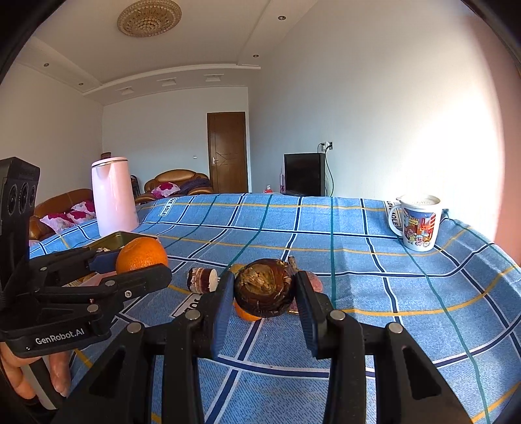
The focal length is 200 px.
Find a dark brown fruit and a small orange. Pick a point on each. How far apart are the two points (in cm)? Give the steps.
Dark brown fruit: pixel (263, 289), depth ≈ 10.6 cm
Small orange: pixel (143, 252), depth ≈ 12.6 cm
Gap across the image ≈ 8.8 cm
Depth gap = 12.6 - 10.6 = 2.0 cm
Distance = sqrt(gap across the image^2 + depth gap^2) = sqrt(8.8^2 + 2.0^2) = 9.0 cm
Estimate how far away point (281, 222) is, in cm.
45.0
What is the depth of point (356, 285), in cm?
22.8
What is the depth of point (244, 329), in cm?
18.1
